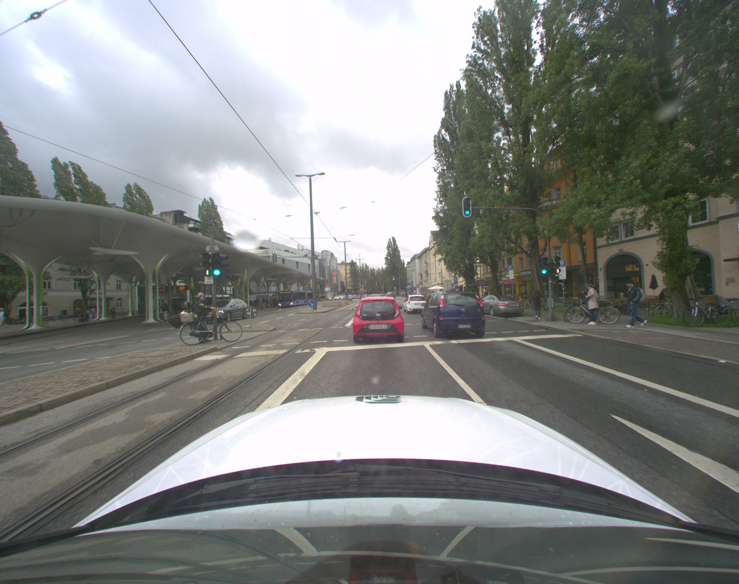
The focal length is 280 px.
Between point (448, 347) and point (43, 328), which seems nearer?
point (448, 347)

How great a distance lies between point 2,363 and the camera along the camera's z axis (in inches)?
317

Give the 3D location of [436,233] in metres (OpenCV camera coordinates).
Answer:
(8.85, -8.05, 39.78)

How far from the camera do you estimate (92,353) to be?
28.8ft

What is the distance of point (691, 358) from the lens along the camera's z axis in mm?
6101

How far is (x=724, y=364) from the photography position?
5543 millimetres

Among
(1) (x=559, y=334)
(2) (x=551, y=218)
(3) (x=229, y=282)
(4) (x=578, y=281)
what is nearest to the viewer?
(1) (x=559, y=334)

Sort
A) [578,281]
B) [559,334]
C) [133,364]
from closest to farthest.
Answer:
[133,364]
[559,334]
[578,281]

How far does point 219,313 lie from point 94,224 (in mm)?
16859

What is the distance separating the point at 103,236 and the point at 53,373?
20329mm

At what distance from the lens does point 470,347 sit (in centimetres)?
772

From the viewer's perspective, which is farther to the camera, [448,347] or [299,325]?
[299,325]

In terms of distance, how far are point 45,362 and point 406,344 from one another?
33.2 ft

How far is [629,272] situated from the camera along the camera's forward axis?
2240 cm

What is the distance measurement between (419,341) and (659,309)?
10964 mm

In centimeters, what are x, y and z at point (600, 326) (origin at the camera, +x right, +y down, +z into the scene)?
(894, 140, 1095)

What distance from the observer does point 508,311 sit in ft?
55.6

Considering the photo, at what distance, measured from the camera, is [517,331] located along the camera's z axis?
418 inches

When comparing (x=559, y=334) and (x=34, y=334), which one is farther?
(x=34, y=334)

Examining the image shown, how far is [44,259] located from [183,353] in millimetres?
26930

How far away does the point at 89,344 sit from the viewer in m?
11.4

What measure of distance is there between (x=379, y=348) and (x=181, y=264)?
3396 centimetres

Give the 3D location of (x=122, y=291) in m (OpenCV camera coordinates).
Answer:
(-49.87, 0.12, 54.66)
